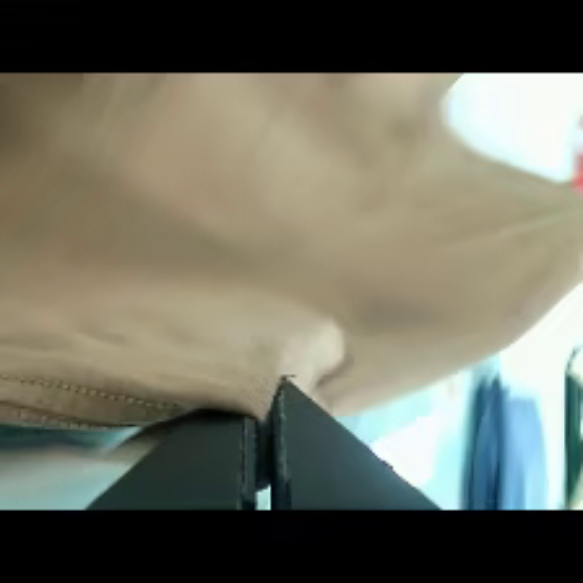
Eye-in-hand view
<question>Along the viewing direction, how far away is point 435,477, in centimeters? Use a full sentence.</question>
<answer>In this image, the depth of point 435,477 is roughly 71.3 cm.</answer>
<question>Along the viewing direction, how far away is point 459,402, in centimeters? Use a full sentence.</question>
<answer>In this image, the depth of point 459,402 is roughly 75.8 cm.</answer>
<question>Along the viewing direction, how far away is point 495,430, in centimeters? Use a full sentence.</question>
<answer>In this image, the depth of point 495,430 is roughly 83.9 cm.</answer>
<question>Along the viewing direction, how far away is point 451,474, in centimeters? Use a full sentence.</question>
<answer>In this image, the depth of point 451,474 is roughly 74.5 cm.</answer>
<question>Along the viewing direction, how far away is point 430,451, in centimeters? Use a full sentence.</question>
<answer>In this image, the depth of point 430,451 is roughly 70.1 cm.</answer>
